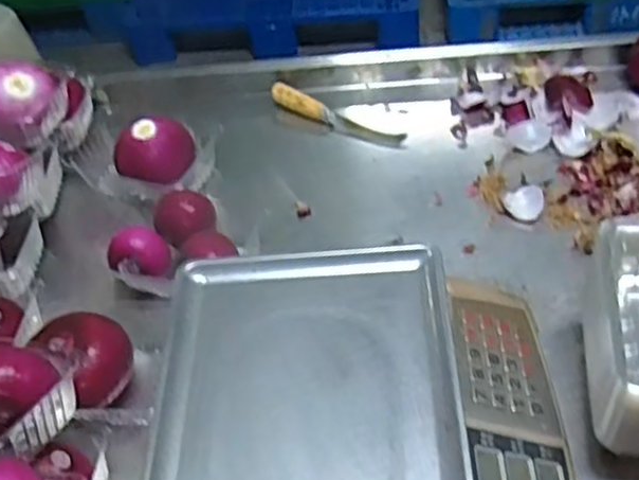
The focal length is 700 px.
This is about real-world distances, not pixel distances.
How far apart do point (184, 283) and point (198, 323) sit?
5.1cm

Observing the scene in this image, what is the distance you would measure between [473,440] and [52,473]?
0.355 meters

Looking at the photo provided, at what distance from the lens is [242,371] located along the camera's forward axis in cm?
58.2

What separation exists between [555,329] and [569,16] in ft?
5.771

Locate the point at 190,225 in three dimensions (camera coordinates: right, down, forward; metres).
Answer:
(-0.139, -0.013, 0.785)

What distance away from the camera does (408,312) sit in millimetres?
605

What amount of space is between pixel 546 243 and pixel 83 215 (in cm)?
59.5

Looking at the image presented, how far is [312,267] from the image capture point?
66.3cm

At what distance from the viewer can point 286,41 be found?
2.403 metres

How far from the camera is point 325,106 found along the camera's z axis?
3.160ft

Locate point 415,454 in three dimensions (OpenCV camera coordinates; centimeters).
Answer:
(7.3, 16.3, 51.5)

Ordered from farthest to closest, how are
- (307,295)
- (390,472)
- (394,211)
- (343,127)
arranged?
1. (343,127)
2. (394,211)
3. (307,295)
4. (390,472)

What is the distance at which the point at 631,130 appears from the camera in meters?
0.849

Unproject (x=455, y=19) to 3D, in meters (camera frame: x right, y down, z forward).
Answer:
(0.438, -0.688, 2.320)

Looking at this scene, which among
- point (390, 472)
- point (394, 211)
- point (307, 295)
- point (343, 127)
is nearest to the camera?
point (390, 472)

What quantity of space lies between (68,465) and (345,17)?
1915 mm

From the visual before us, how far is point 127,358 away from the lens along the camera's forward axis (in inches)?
27.37

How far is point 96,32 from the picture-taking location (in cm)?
251.7

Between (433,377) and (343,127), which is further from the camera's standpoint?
(343,127)

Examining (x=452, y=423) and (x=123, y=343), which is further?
(x=123, y=343)

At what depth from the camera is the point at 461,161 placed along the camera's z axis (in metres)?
0.877

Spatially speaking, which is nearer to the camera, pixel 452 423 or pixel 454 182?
pixel 452 423

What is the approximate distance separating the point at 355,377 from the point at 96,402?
0.261m
